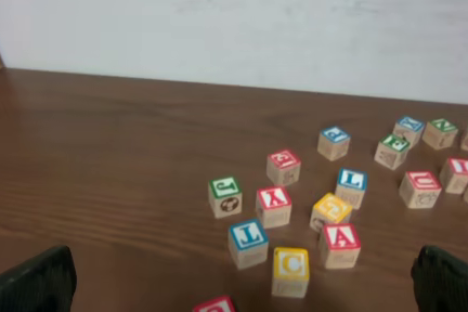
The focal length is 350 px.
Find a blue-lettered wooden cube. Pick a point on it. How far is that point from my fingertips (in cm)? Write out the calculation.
Where the fingertips would meet: pixel (238, 265), depth ~ 9.5 cm
Blue-lettered wooden cube: pixel (247, 239), depth ~ 32.5 cm
Forward = object depth - fingertip depth = 32.5 - 9.5 = 23.0 cm
Right of the fingertips ~ 0.6 cm
Down from the fingertips ~ 5.7 cm
Distance = sqrt(forward**2 + right**2 + down**2) = sqrt(23.0**2 + 0.6**2 + 5.7**2) = 23.7 cm
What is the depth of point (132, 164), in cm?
45.1
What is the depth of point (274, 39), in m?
0.57
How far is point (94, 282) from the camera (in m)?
0.32
